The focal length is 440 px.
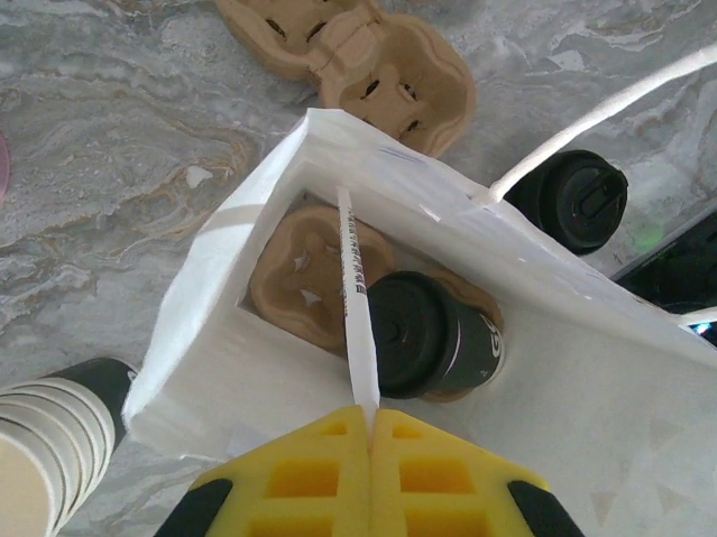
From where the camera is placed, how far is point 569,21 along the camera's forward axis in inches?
16.32

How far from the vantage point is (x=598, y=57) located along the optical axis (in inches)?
16.55

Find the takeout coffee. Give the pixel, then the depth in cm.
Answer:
[431, 338], 27.8 cm

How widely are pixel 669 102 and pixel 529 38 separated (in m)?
0.160

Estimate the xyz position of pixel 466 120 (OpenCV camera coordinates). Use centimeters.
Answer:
(8.1, -11.2, 33.1)

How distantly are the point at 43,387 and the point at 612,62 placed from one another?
1.779ft

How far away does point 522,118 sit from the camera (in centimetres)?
41.5

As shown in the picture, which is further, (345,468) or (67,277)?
(67,277)

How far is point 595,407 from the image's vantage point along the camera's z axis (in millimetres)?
241

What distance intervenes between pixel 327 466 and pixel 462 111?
31.4cm

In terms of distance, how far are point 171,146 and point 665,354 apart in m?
0.382

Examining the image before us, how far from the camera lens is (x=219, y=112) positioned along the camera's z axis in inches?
15.01

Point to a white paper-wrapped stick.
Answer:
(356, 292)

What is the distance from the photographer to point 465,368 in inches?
11.78

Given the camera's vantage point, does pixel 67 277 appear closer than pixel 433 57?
No

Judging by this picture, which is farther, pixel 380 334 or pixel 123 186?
pixel 123 186

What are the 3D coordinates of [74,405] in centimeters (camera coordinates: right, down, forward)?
(-17.2, 8.3, 26.6)

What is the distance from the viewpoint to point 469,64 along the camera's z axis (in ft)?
1.330

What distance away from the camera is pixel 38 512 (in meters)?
0.216
